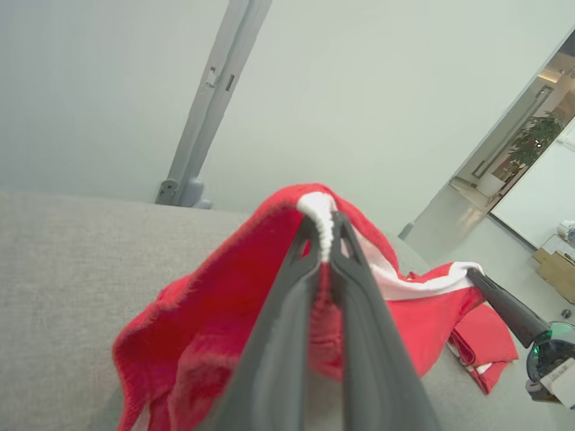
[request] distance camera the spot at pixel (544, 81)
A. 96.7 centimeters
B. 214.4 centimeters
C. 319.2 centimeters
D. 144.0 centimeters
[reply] C
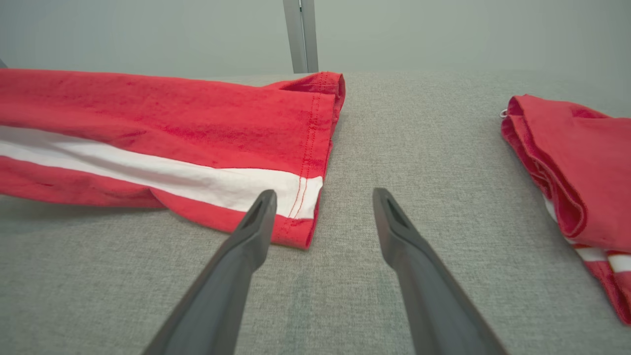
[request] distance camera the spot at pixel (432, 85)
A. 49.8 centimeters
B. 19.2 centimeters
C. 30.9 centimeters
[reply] C
